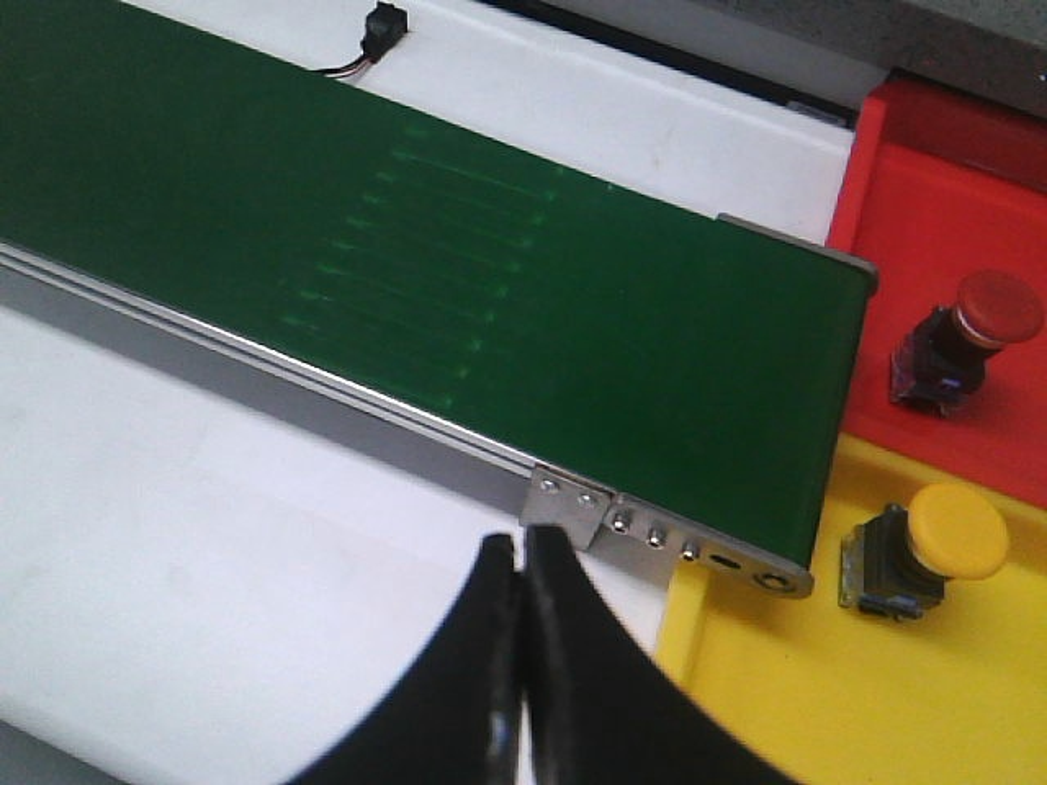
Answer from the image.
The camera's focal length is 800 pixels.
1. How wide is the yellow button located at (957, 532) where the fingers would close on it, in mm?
~37 mm
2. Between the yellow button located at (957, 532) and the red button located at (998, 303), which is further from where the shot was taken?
The red button
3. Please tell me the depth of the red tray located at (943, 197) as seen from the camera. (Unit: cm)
~49.5 cm
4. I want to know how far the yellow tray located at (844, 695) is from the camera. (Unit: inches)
~13.7 in
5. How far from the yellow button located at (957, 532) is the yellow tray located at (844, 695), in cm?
~9.2 cm
